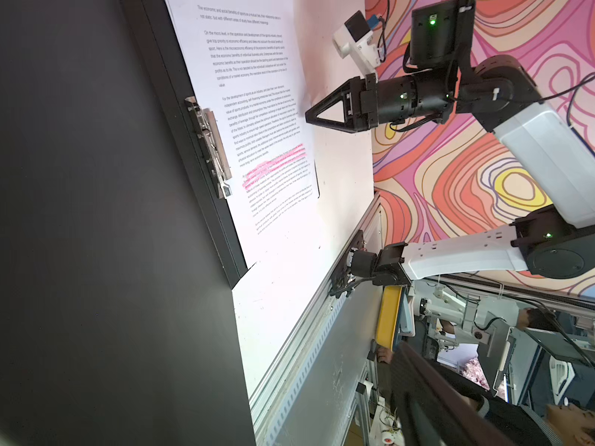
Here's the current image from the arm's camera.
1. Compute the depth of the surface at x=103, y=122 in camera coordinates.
About 17.9 cm.
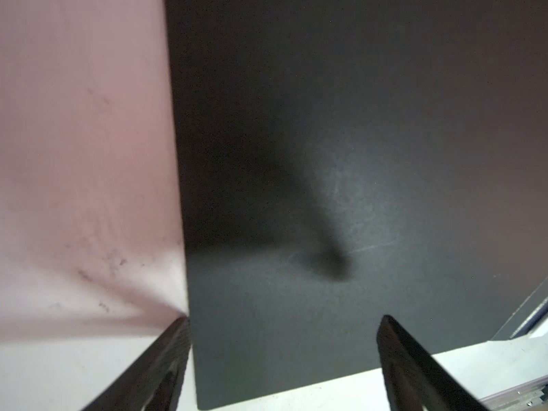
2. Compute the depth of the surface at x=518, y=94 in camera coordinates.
About 7.7 cm.
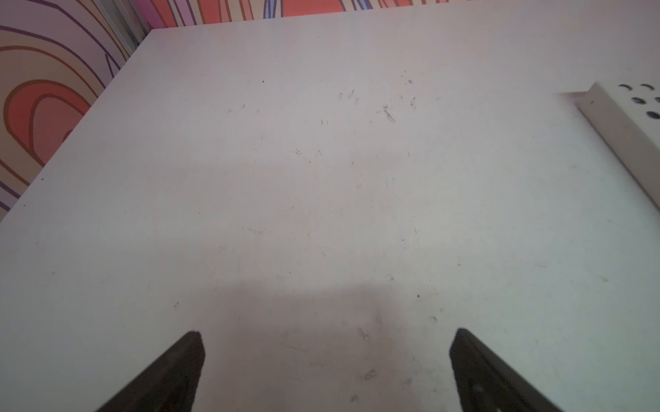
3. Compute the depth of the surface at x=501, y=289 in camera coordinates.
About 13.7 cm.
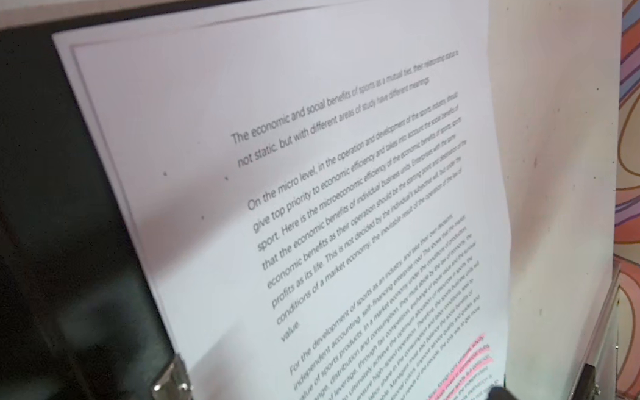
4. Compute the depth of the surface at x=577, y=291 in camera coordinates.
About 47.7 cm.
